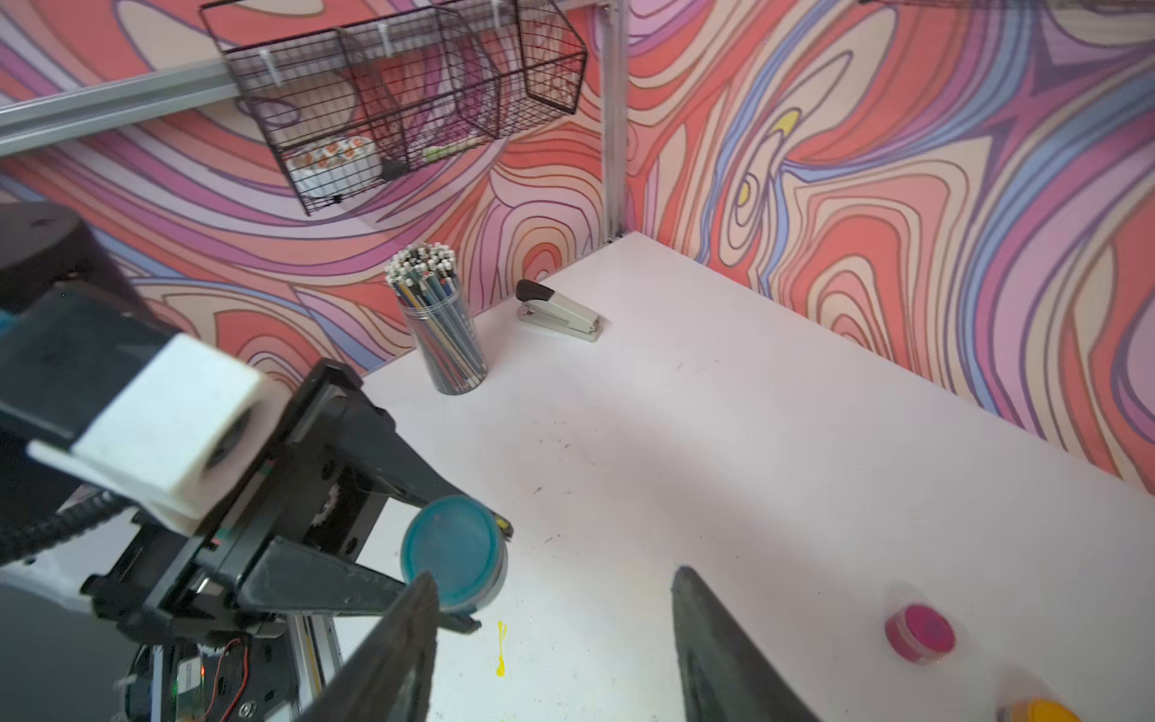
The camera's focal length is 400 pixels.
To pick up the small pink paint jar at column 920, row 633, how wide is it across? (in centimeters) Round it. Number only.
4
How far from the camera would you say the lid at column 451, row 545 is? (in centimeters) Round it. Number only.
14
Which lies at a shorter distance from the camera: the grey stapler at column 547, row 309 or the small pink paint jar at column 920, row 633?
small pink paint jar
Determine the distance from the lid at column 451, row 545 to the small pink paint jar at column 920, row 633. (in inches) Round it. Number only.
15
